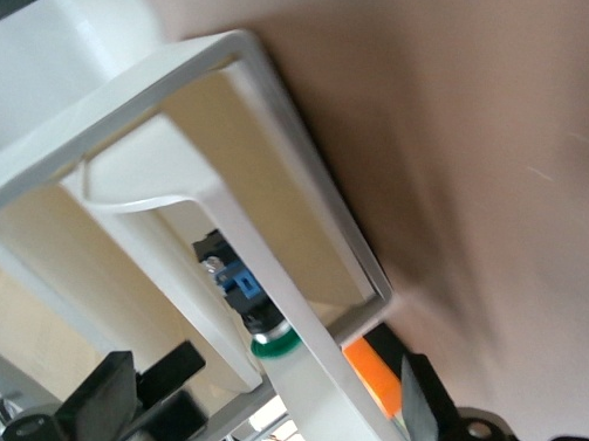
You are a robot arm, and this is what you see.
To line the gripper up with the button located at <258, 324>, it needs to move 0.02 meters to the left.
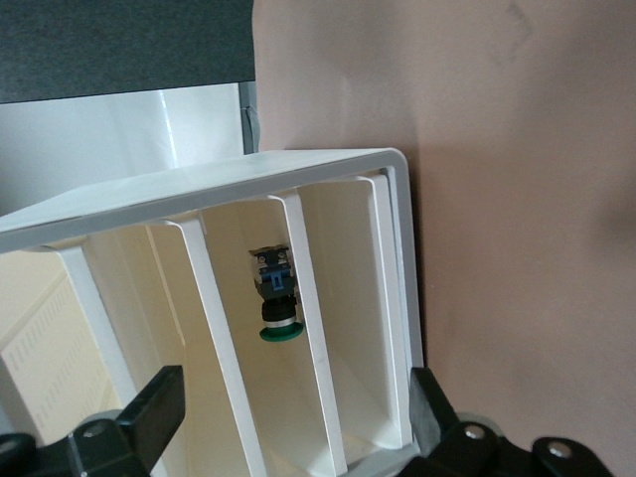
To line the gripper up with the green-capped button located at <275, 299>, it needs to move 0.03 meters to the left.
